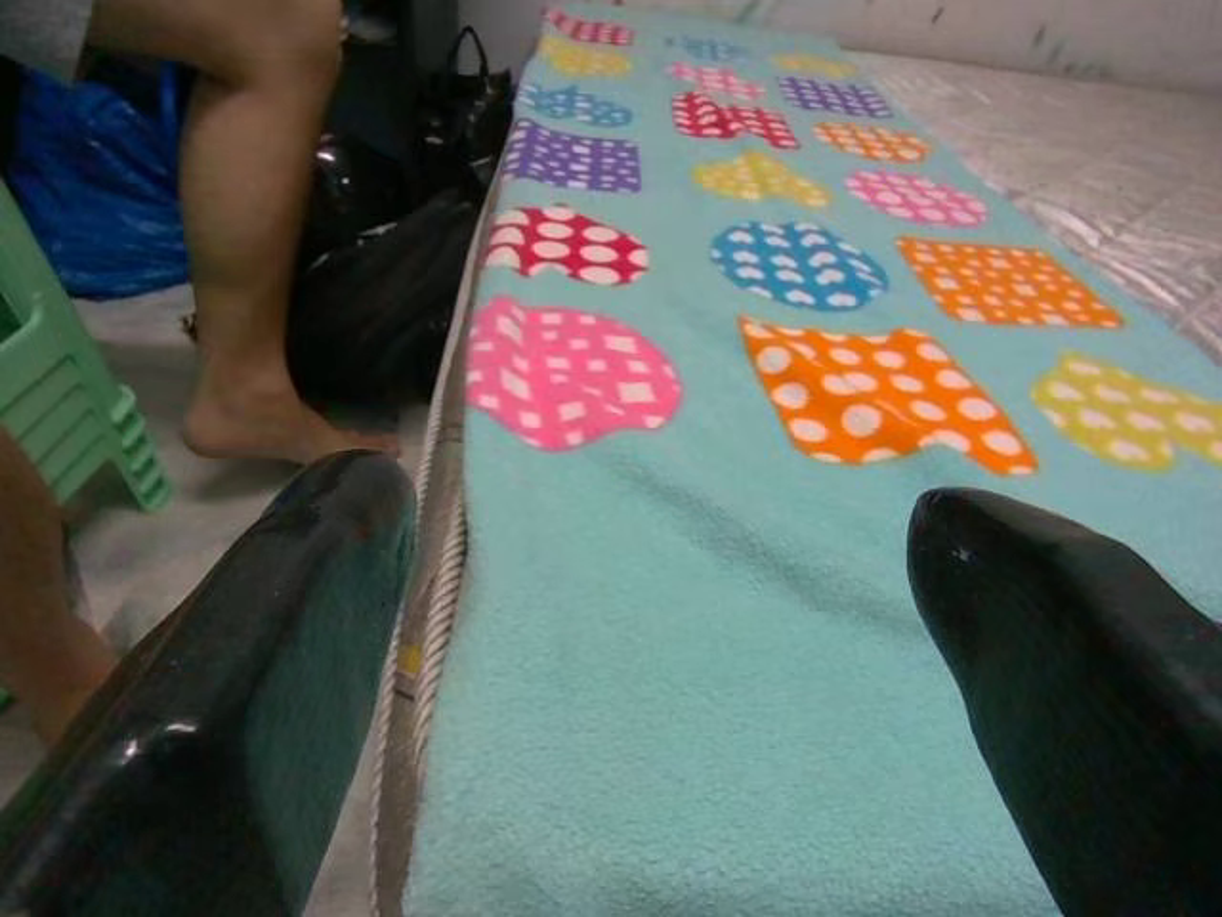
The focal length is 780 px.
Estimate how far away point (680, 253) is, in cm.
55.5
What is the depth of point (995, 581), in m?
0.082
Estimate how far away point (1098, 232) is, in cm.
72.8
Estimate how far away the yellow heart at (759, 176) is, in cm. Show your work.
Real span ≈ 11.1 cm
Endpoints: (693, 169), (813, 182)
Apparent span = √((813 − 693)² + (182 − 169)²) = 121 px
Depth = focal length × real span ÷ apparent span = 780 × 11.1 ÷ 121 = 71.6 cm
